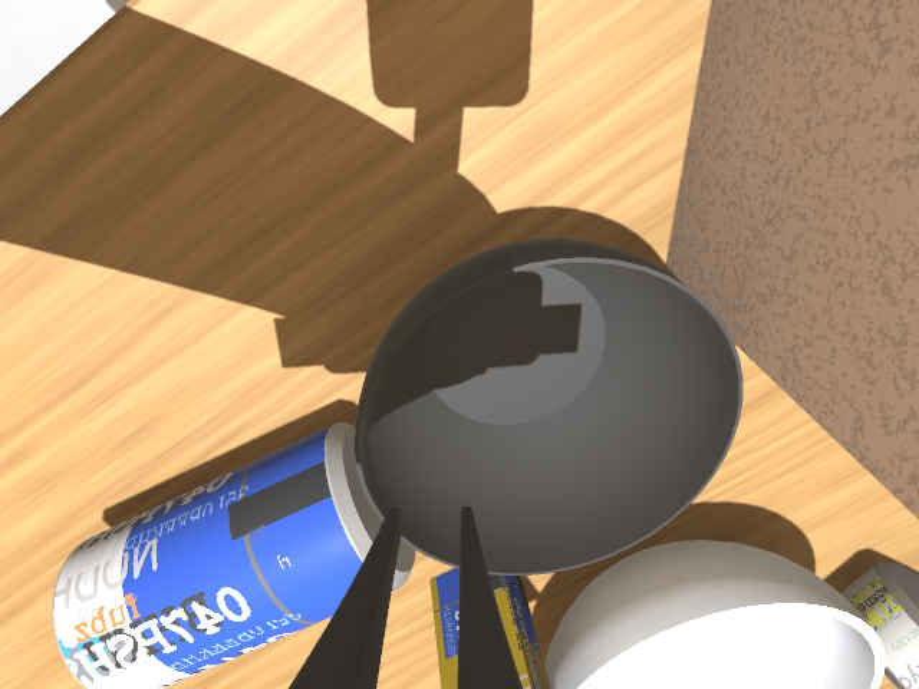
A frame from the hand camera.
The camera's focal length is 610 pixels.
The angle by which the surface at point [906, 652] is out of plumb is 19°.
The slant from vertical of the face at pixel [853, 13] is 0°.
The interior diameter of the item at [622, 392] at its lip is 0.12 metres.
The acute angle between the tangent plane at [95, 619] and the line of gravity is 47°.
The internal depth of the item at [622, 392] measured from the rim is 0.06 metres.
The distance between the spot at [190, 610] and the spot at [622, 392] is 0.18 metres.
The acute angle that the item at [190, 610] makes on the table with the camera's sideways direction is 25°.
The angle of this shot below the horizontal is 59°.
